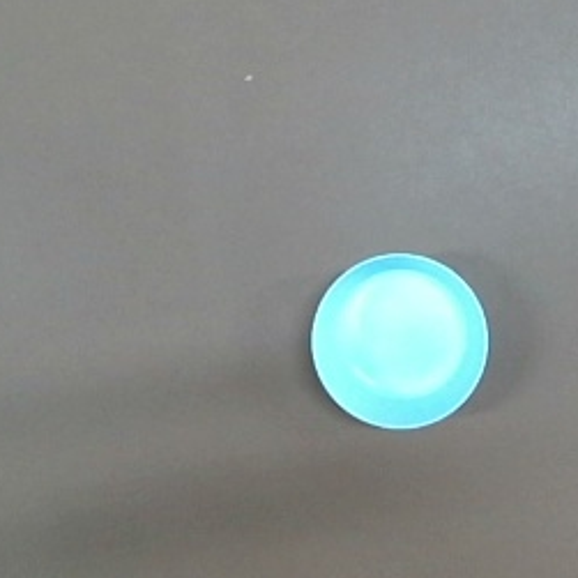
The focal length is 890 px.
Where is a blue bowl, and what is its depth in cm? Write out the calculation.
Pixel: (399, 339)
Endpoints: (309, 341), (489, 341)
Apparent size = 489 - 309 = 180 px
True size ≈ 12.6 cm
Distance = focal length * true size / apparent size = 890 * 12.6 / 180 = 62.3 cm
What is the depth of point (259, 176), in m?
0.644
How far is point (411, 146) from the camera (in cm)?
63.9
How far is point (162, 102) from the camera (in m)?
0.641
